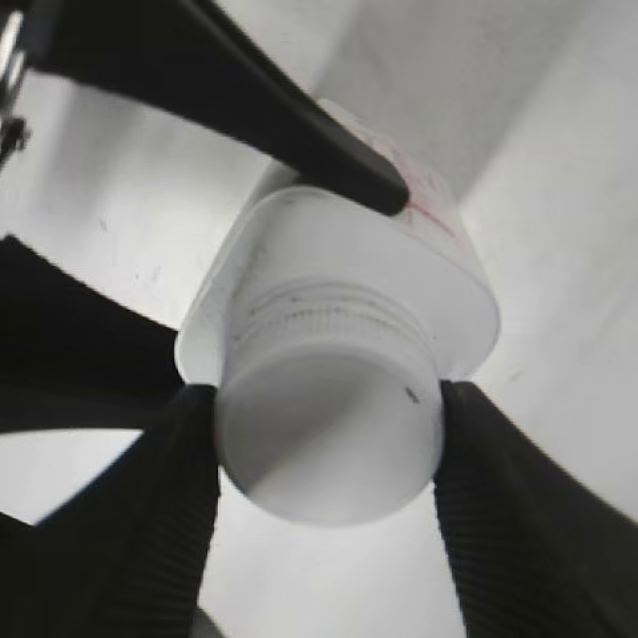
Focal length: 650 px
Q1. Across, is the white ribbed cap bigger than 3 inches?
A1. no

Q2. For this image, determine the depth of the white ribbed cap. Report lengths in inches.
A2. approximately 4.0 inches

